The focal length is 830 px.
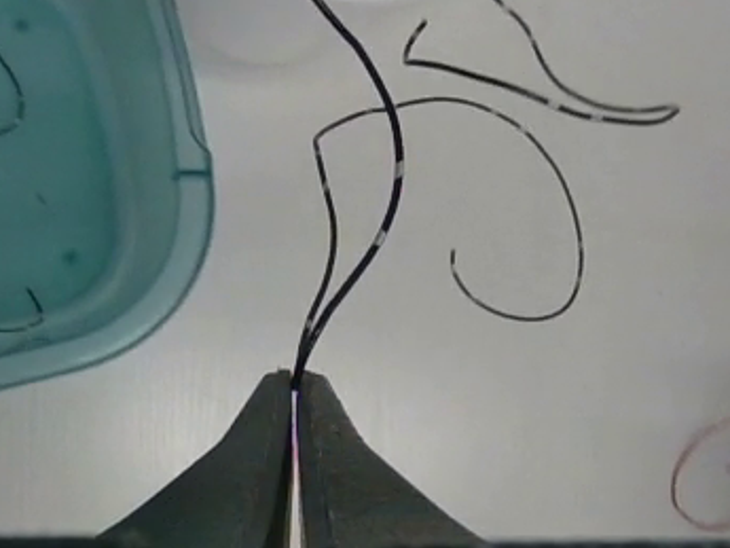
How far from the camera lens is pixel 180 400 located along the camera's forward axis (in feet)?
1.421

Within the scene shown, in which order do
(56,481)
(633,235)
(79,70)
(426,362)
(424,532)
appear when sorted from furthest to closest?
1. (633,235)
2. (426,362)
3. (79,70)
4. (56,481)
5. (424,532)

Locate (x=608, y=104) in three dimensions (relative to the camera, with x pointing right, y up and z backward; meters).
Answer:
(0.158, 0.110, -0.558)

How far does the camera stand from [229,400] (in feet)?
1.450

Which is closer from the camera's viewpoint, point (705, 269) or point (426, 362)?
point (426, 362)

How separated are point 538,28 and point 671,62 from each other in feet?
0.339

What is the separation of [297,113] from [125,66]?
0.105 meters

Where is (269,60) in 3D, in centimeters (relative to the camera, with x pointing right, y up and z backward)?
(-5.4, 12.0, -46.8)

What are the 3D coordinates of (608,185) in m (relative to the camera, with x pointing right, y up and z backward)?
(0.155, 0.057, -0.547)

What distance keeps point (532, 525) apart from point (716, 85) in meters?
0.329

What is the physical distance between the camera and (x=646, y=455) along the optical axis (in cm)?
52.6

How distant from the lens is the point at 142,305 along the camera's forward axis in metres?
0.355

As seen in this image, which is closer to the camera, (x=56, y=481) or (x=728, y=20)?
(x=56, y=481)

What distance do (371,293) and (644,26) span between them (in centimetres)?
27.6

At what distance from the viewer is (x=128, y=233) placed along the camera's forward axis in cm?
43.6

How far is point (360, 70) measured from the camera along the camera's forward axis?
0.498 meters

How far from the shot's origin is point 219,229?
454 mm

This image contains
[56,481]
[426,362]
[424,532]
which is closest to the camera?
[424,532]

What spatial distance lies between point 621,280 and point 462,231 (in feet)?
0.370

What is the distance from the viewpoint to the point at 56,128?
43.2 cm

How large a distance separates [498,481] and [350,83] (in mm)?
249

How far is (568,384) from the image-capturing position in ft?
1.687
